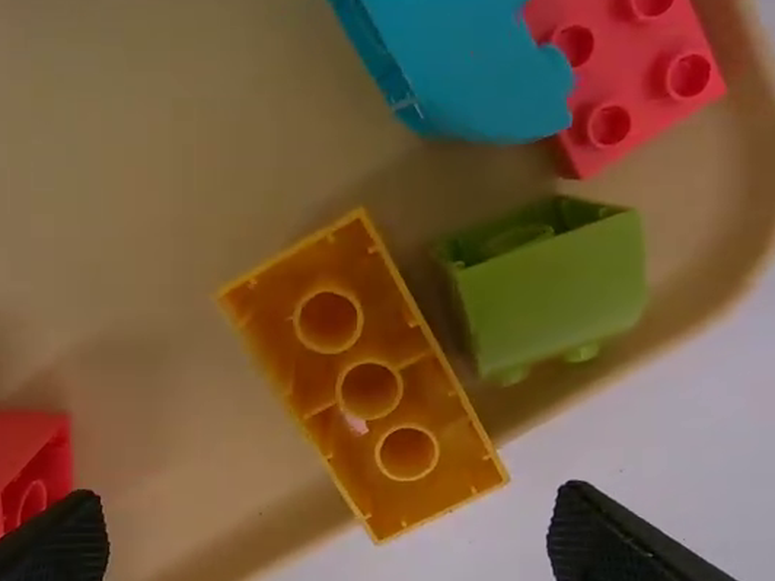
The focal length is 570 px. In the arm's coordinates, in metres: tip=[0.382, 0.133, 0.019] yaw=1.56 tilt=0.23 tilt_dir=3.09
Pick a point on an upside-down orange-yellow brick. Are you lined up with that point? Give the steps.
Upside-down orange-yellow brick: at (364, 380)
Spot straight below the gripper: (324, 459)
Offset right in the picture ≈ 0.008 m
Offset up in the picture ≈ 0.015 m
Picture right, in the arm's axes = (cos(yaw), sin(yaw)) = (cos(1.56), sin(1.56)) = (0.011, 1.000)
Picture up, in the arm's axes = (-sin(yaw), cos(yaw)) = (-1.000, 0.011)
Move = offset right × picture right + offset up × picture up = 0.008 × (0.011, 1.000) + 0.015 × (-1.000, 0.011) = (-0.015, 0.008) m
Goal = tip + move = (0.382, 0.133) + (-0.015, 0.008) = (0.367, 0.141) m
Distance to move = √((-0.015)² + 0.008²) = 0.017 m
Lined up (within 0.02 m)? 0.017 < 0.02, so yes
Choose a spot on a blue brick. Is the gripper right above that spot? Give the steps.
Blue brick: at (456, 45)
Spot straight below the gripper: (324, 459)
Offset right in the picture ≈ 0.020 m
Offset up in the picture ≈ 0.075 m
Picture right, in the arm's axes = (cos(yaw), sin(yaw)) = (cos(1.56), sin(1.56)) = (0.011, 1.000)
Picture up, in the arm's axes = (-sin(yaw), cos(yaw)) = (-1.000, 0.011)
Move = offset right × picture right + offset up × picture up = 0.020 × (0.011, 1.000) + 0.075 × (-1.000, 0.011) = (-0.075, 0.021) m
Goal = tip + move = (0.382, 0.133) + (-0.075, 0.021) = (0.307, 0.154) m
Distance to move = √((-0.075)² + 0.021²) = 0.078 m
Lined up (within 0.02 m)? 0.078 ≥ 0.02, so no
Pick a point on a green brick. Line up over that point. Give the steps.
Green brick: at (551, 286)
Spot straight below the gripper: (324, 459)
Offset right in the picture ≈ 0.040 m
Offset up in the picture ≈ 0.036 m
Picture right, in the arm's axes = (cos(yaw), sin(yaw)) = (cos(1.56), sin(1.56)) = (0.011, 1.000)
Picture up, in the arm's axes = (-sin(yaw), cos(yaw)) = (-1.000, 0.011)
Move = offset right × picture right + offset up × picture up = 0.040 × (0.011, 1.000) + 0.036 × (-1.000, 0.011) = (-0.036, 0.040) m
Goal = tip + move = (0.382, 0.133) + (-0.036, 0.040) = (0.346, 0.173) m
Distance to move = √((-0.036)² + 0.040²) = 0.054 m
Lined up before the move (within 0.02 m)? 0.054 ≥ 0.02, so no
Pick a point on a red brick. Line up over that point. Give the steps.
Red brick: at (631, 45)
Spot straight below the gripper: (324, 459)
Offset right in the picture ≈ 0.058 m
Offset up in the picture ≈ 0.080 m
Picture right, in the arm's axes = (cos(yaw), sin(yaw)) = (cos(1.56), sin(1.56)) = (0.011, 1.000)
Picture up, in the arm's axes = (-sin(yaw), cos(yaw)) = (-1.000, 0.011)
Move = offset right × picture right + offset up × picture up = 0.058 × (0.011, 1.000) + 0.080 × (-1.000, 0.011) = (-0.079, 0.059) m
Goal = tip + move = (0.382, 0.133) + (-0.079, 0.059) = (0.303, 0.192) m
Distance to move = √((-0.079)² + 0.059²) = 0.099 m
Lined up before the move (within 0.02 m)? 0.099 ≥ 0.02, so no
